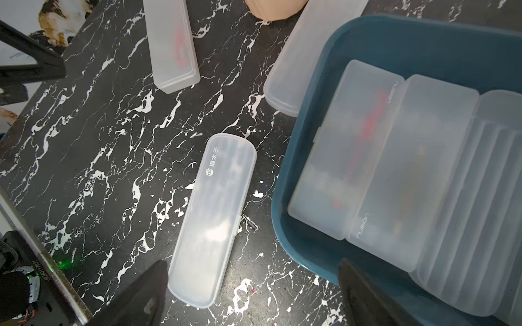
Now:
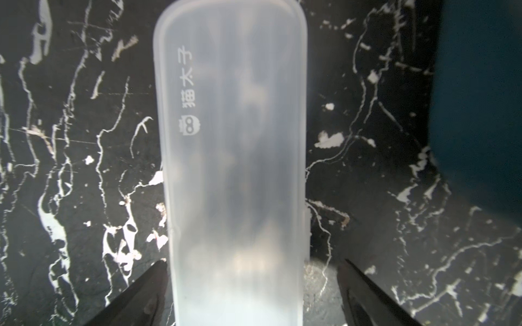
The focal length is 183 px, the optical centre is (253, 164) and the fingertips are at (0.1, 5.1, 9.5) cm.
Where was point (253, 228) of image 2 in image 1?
[219, 221]
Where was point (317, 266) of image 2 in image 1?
[240, 246]
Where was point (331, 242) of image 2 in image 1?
[248, 236]
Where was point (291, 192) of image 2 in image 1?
[237, 209]
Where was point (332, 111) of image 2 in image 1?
[261, 184]
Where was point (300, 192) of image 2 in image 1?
[241, 210]
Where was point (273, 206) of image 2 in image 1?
[229, 213]
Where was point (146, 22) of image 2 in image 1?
[207, 130]
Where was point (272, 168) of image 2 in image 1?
[233, 198]
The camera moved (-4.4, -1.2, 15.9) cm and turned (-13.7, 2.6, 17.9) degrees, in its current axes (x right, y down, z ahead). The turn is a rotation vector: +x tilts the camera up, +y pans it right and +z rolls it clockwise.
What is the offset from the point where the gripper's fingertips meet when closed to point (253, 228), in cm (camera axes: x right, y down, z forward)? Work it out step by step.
Match in image 1: (219, 221)
Lens distortion: small, but non-square pixels can throw off triangulation
Estimated depth ≈ 11.0 cm
Right of the camera ≈ 0.0 cm
Down from the camera ≈ 3.6 cm
From the fingertips = (right, down, depth) − fingertips = (0.0, 3.6, 11.0) − (0.1, 5.1, 9.5) = (-0.1, -1.5, 1.5) cm
Would the fingertips close on that exact spot? no
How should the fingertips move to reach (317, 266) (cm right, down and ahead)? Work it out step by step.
Match in image 1: (240, 246)
Lens distortion: small
Without the rotation = (240, 246) rotated by (13.7, -2.6, -17.9) degrees = (251, 200)
Disparity in x = 251 − 317 = -66 px
Pixels from centre = 251 − 253 = -2 px
Depth = (focal length × move right − pixels from centre × move ahead) / disparity = (183 × (-4.4) − (-2) × 15.9) / (-66) = (-805.2 − (-31.8)) / (-66) = -773.4 / (-66) = 11.7 cm
Right of the camera ≈ 4.1 cm
Down from the camera ≈ 6.1 cm
From the fingertips = (right, down, depth) − fingertips = (4.1, 6.1, 11.7) − (0.1, 5.1, 9.5) = (4.0, 1.0, 2.2) cm
Would the fingertips close on that exact spot? no
